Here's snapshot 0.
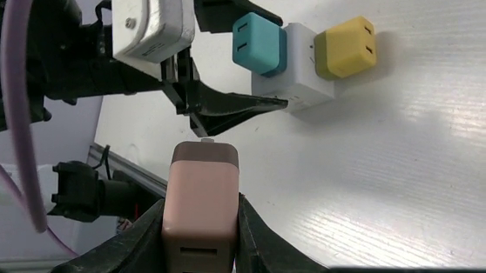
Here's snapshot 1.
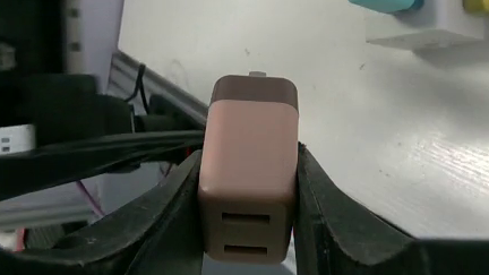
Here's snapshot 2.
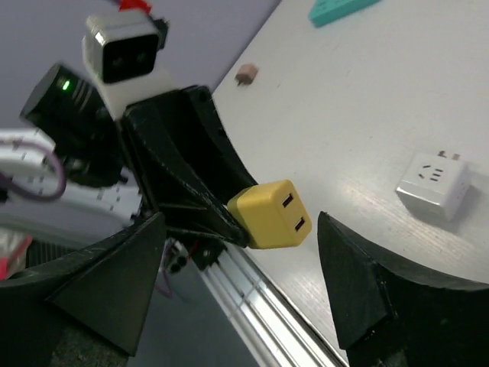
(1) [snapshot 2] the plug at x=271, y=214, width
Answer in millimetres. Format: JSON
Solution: {"answer_mm": 41}
